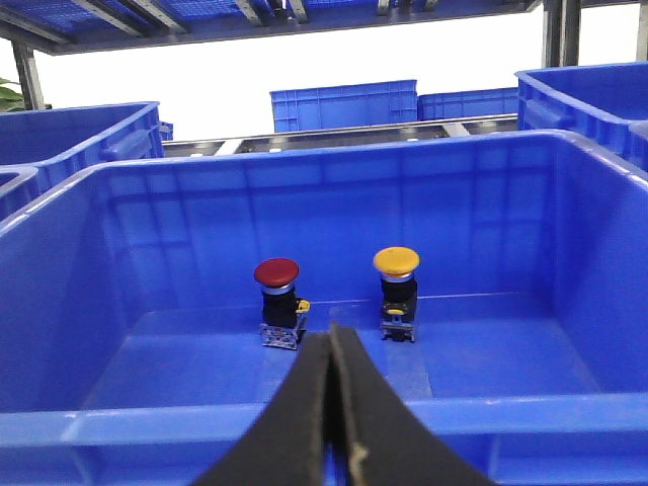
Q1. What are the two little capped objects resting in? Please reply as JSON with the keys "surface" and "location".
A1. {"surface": "floor of a plastic bin", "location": "among other bins and metal racking"}

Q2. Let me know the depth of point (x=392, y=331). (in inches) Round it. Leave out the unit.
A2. 17

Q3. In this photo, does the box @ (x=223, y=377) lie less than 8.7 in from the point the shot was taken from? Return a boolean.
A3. false

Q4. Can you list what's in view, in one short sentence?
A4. I can see two small dark objects with round coloured tops, several plastic bins, metal racking, a bit of greenery and a dark gripper.

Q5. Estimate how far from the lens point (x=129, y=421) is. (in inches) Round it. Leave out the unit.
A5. 7

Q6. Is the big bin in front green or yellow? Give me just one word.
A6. Blue

